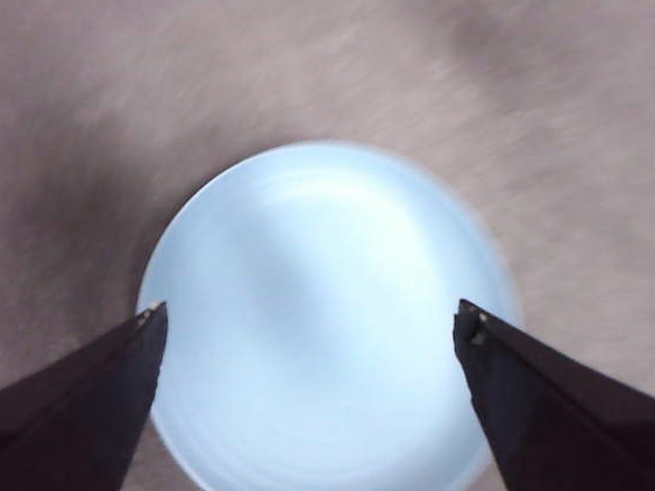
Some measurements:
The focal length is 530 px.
**Question:** What is the remaining forward travel for the fingers to reach the plate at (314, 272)?
A) 10 cm B) 26 cm C) 42 cm D) 16 cm
**Answer:** D

